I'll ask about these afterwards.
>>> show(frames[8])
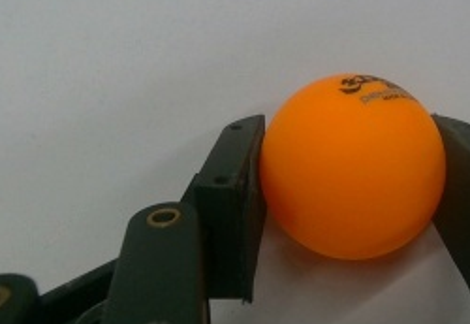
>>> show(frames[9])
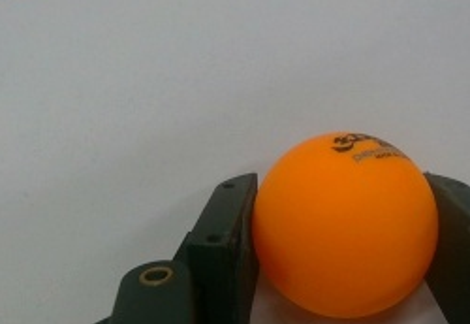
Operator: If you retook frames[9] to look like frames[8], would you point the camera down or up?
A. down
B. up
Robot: A. down
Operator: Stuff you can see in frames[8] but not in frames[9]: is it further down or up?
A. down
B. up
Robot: A. down
